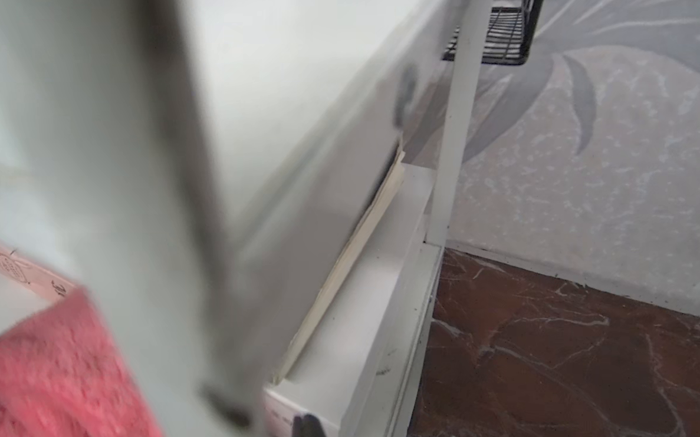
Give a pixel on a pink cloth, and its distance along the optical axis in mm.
column 58, row 387, 121 millimeters

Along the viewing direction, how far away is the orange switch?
I don't see the orange switch anywhere in the frame.

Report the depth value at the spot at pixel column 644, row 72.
about 404 millimeters

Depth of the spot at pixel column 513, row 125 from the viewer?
about 466 millimeters

